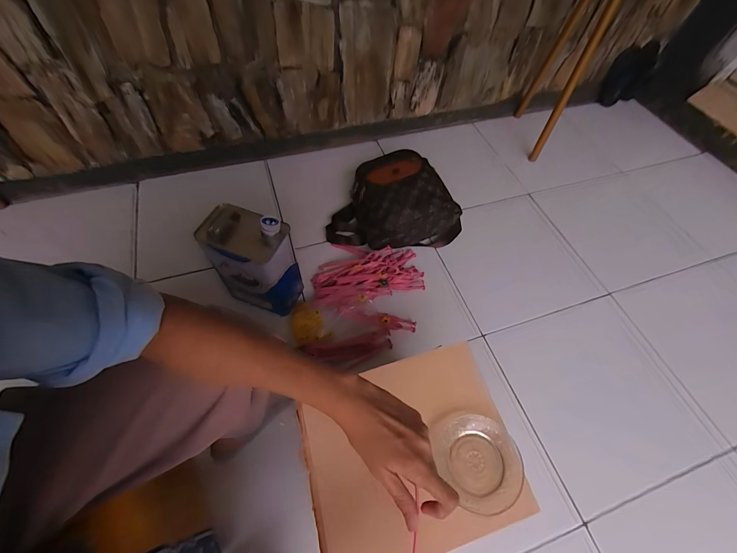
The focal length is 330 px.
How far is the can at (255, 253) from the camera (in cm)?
73.3
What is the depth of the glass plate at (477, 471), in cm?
44.4
